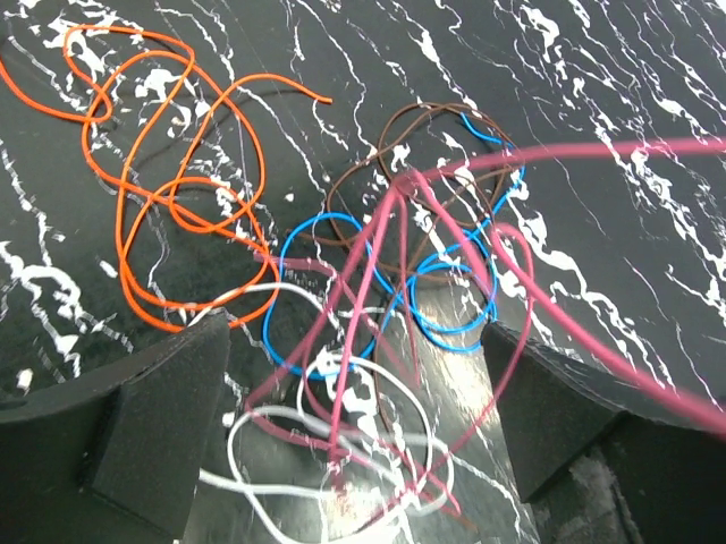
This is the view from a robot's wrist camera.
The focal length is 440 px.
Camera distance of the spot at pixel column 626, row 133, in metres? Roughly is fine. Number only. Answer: 0.37
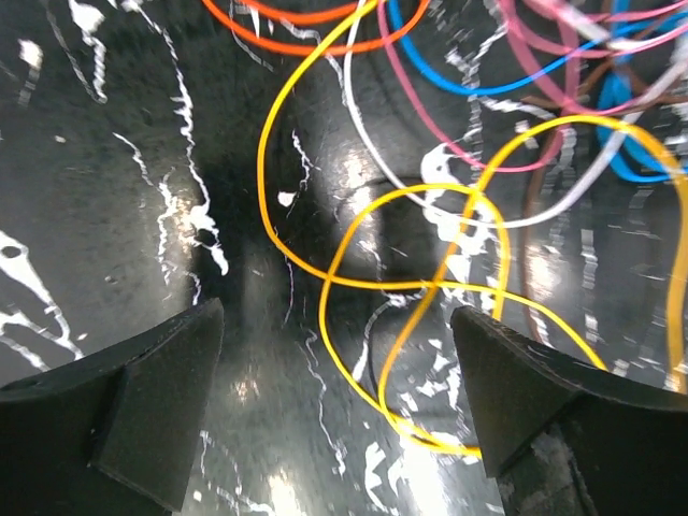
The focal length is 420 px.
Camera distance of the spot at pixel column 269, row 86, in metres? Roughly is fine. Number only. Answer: 0.14
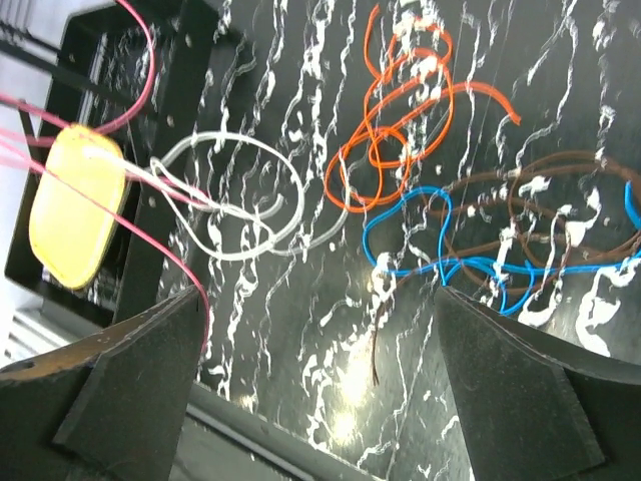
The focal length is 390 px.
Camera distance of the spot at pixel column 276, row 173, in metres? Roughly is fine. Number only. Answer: 0.44
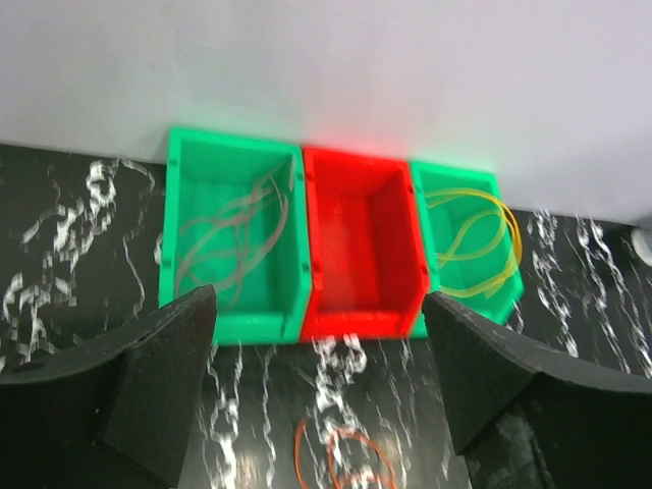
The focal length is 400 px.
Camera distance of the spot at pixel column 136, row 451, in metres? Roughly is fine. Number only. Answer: 0.08
